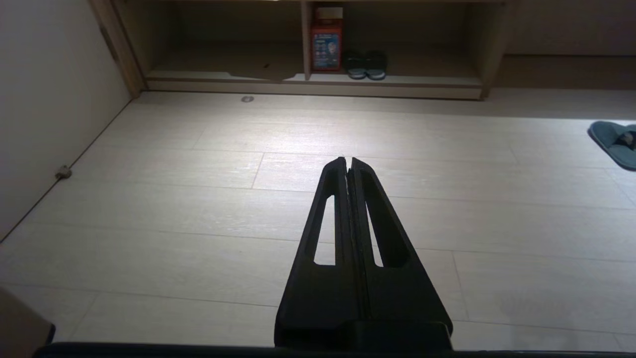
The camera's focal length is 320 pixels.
Which of the red box at (326, 45) and the spot at pixel (77, 77) is the camera farther from?

the red box at (326, 45)

Would the spot at pixel (479, 319) be more than 43 inches from the camera in this shot?

no

How far does the spot at pixel (117, 293) lie from the point of view of this shot?

31.8 inches

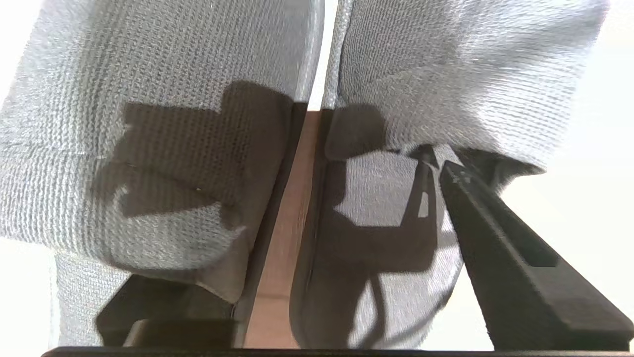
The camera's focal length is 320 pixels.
Would the spot at pixel (618, 166) be more than 3.4 inches from the camera in this shot?

yes

How far does the spot at pixel (26, 276) lie from the point of view of this shot?

6.8 inches

